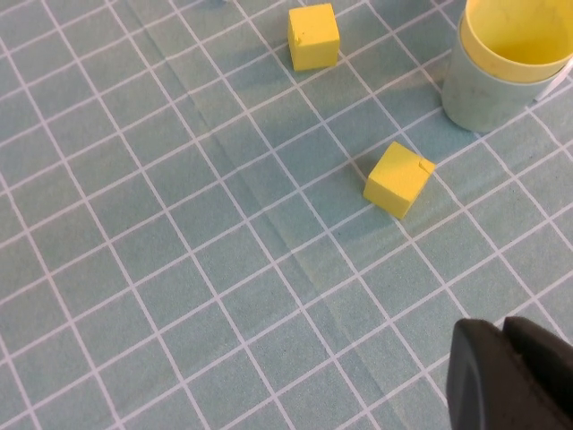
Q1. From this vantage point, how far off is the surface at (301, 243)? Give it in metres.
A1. about 0.40 m

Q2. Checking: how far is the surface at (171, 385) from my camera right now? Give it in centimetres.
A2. about 37 cm

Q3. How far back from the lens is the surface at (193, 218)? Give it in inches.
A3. about 16 in

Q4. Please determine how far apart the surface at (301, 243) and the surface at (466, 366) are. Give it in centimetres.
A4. about 30 cm

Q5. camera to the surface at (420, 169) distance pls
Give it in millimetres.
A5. about 383 mm

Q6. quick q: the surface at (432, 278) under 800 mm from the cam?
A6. yep

